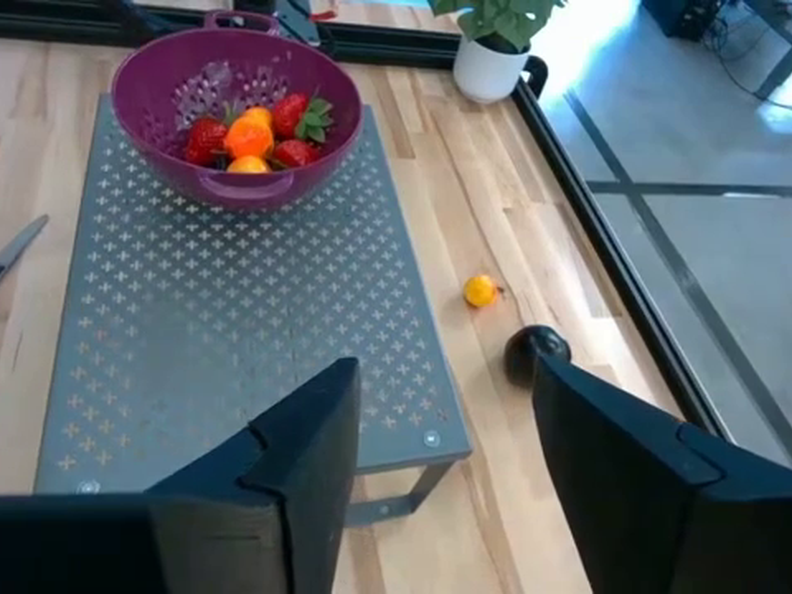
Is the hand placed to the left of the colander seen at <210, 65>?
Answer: no
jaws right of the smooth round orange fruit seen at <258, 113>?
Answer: yes
